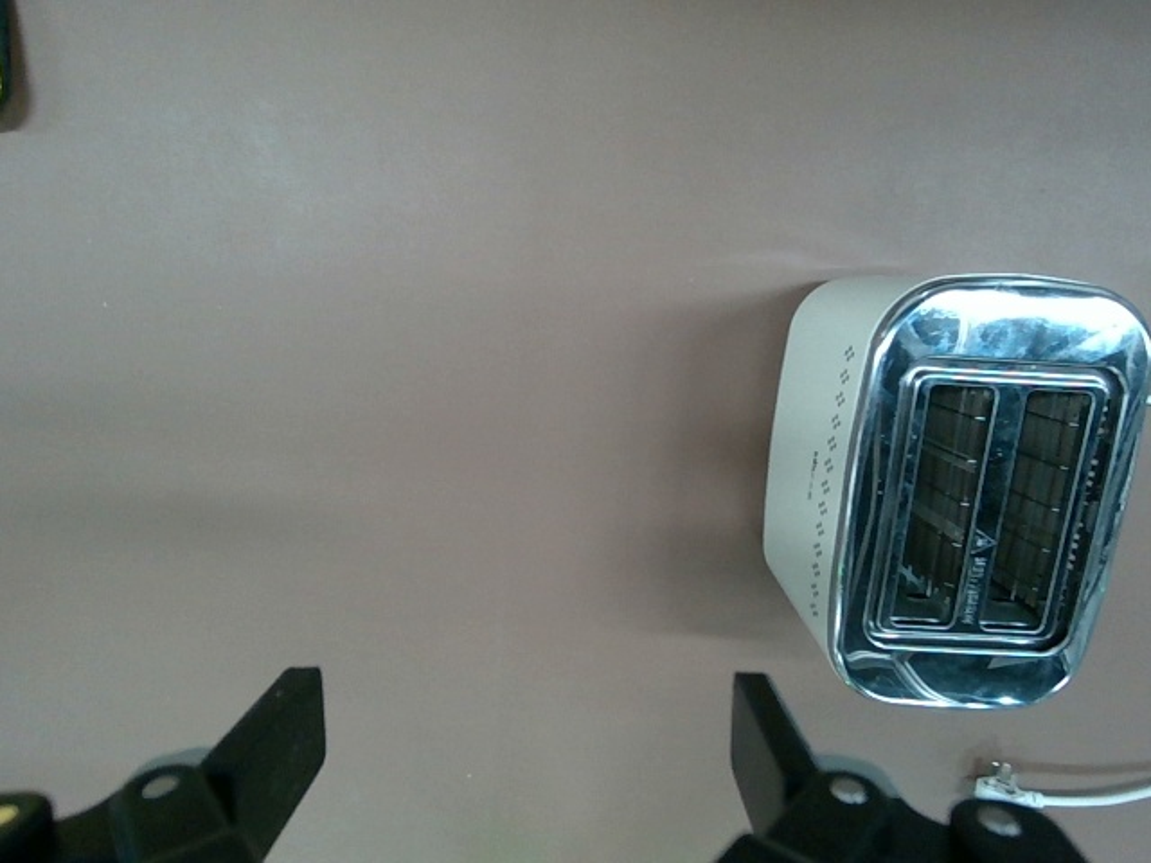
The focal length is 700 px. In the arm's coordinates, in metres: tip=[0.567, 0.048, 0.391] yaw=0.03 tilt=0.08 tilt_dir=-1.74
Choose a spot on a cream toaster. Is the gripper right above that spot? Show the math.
Cream toaster: at (979, 515)
Spot straight below the gripper: (568, 415)
Offset right in the picture: about 0.230 m
Offset up in the picture: about -0.030 m
Picture right, in the arm's axes = (cos(yaw), sin(yaw)) = (cos(0.03), sin(0.03)) = (1.000, 0.030)
Picture up, in the arm's axes = (-sin(yaw), cos(yaw)) = (-0.030, 1.000)
Move = offset right * picture right + offset up * picture up = 0.230 * (1.000, 0.030) + (-0.030) * (-0.030, 1.000) = (0.231, -0.023) m
New position = tip + move = (0.567, 0.048) + (0.231, -0.023) = (0.798, 0.025) m
Distance to move = sqrt(0.231^2 + (-0.023)^2) = 0.232 m
Lined up (within 0.02 m)? 0.232 >= 0.02, so no
